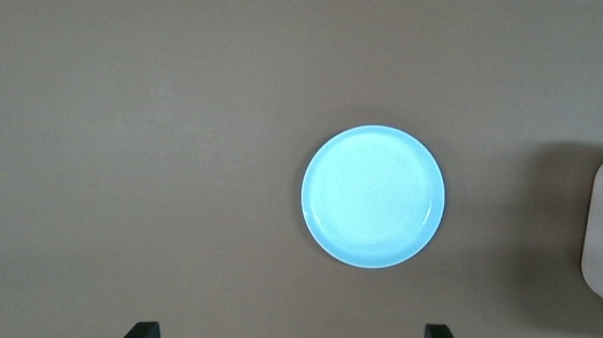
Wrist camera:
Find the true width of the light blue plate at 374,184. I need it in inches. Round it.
7in
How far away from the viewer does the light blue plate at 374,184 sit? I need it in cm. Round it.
59cm
